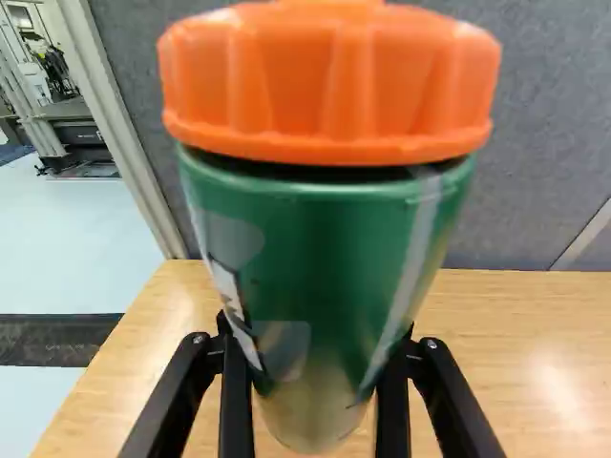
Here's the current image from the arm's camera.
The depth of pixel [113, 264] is 1.41 meters.
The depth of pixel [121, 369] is 0.31 meters.
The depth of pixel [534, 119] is 0.32 meters.
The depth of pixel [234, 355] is 0.11 meters.
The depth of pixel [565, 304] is 0.42 meters.
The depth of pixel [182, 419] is 0.09 meters.
